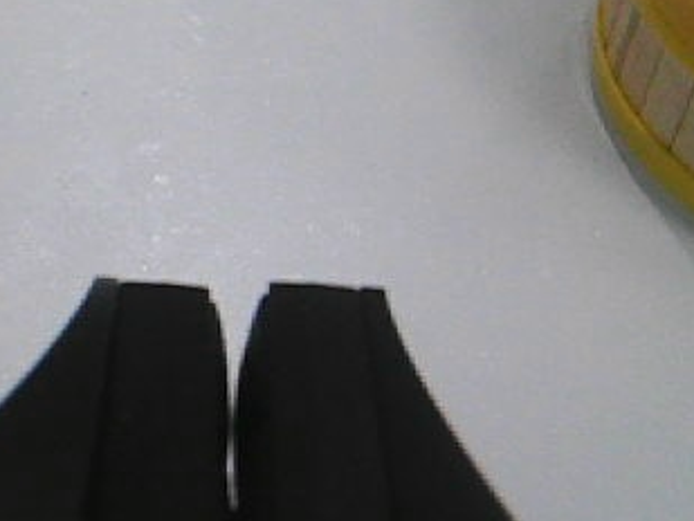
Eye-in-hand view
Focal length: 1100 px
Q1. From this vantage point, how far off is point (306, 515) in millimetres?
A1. 84 mm

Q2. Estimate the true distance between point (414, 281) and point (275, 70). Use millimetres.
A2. 111 mm

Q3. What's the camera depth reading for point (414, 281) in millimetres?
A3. 385 mm

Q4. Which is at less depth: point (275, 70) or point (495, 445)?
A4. point (495, 445)

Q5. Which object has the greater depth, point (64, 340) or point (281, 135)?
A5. point (281, 135)

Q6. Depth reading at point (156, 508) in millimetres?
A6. 83 mm

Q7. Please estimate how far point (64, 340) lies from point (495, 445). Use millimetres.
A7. 268 mm

